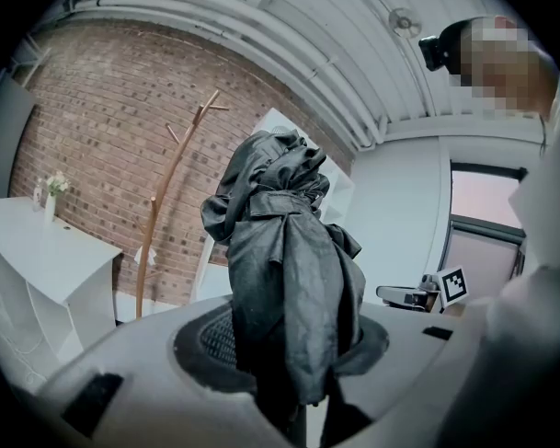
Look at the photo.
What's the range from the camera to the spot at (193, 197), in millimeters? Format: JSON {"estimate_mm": 848}
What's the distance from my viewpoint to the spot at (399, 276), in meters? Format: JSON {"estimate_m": 0.922}
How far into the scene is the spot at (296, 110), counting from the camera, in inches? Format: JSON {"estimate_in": 43.9}
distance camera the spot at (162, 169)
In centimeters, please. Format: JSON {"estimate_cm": 70.8}
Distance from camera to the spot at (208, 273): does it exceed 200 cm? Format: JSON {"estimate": false}
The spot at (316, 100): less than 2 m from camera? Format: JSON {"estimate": true}
